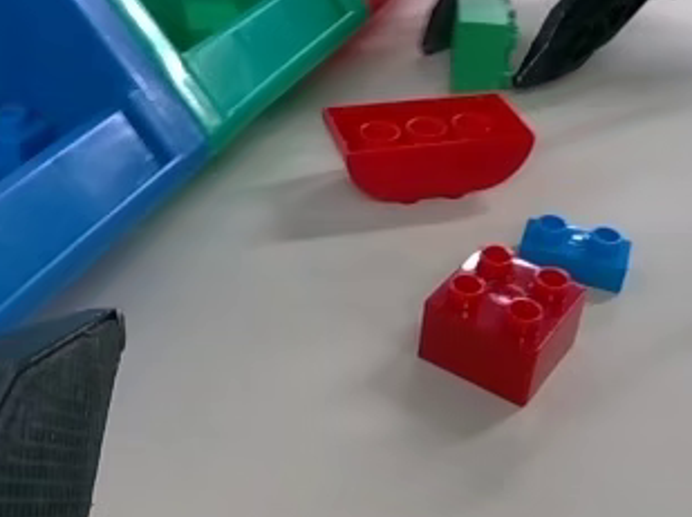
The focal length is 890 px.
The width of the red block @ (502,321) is 1.4 in.
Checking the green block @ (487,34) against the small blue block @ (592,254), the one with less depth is the small blue block.
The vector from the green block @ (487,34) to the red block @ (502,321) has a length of 6.6 in.
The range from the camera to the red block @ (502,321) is 8.4 in.
